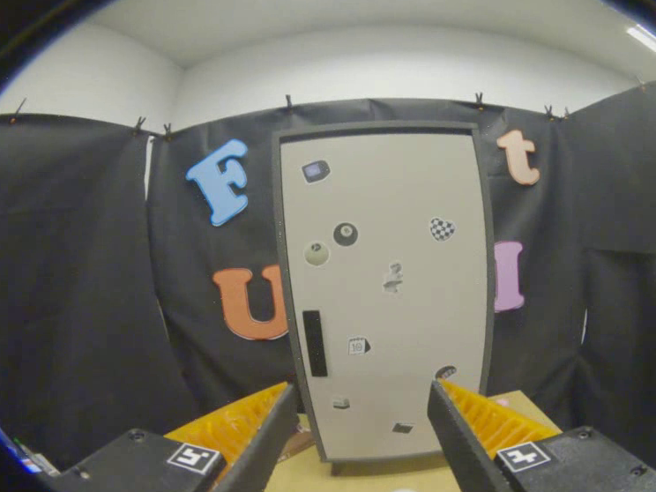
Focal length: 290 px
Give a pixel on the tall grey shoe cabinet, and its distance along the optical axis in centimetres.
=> (387, 298), 51.9 centimeters
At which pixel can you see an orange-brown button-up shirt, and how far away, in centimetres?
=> Not in frame.
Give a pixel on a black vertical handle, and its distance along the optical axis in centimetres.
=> (314, 344), 53.7 centimeters
